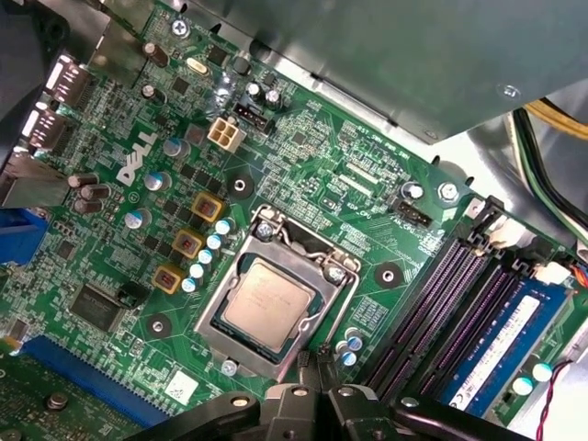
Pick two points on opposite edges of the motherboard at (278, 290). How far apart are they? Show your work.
Real span ≈ 24.0 cm
Endpoints: (28, 142), (500, 422)
Apparent span = √((500 − 28)² + (422 − 142)²) = 549 px
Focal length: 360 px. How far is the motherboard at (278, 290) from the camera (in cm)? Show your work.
Distance from the camera = focal length × real span ÷ apparent span = 360 × 24.0 ÷ 549 = 15.7 cm
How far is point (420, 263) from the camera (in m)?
0.16
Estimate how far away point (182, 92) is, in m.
0.16
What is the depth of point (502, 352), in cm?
13.5
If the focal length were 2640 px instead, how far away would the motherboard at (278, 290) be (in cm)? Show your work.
Distance from the camera = focal length × real span ÷ apparent span = 2640 × 24.0 ÷ 549 = 115.4 cm
